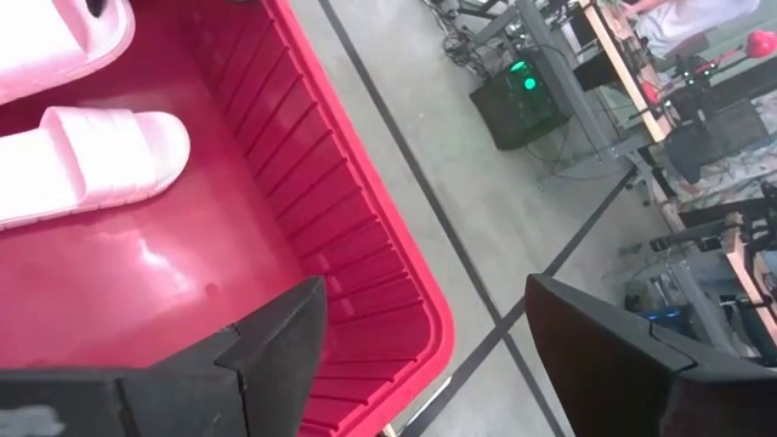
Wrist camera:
[request] If the image gets a direction arrow showing which way the pink slide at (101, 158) must move to reach the gripper, does it point right or left?
[reply] right
[request] Is the gripper's right side, from the camera's view, the side facing the pink slide?
[reply] no
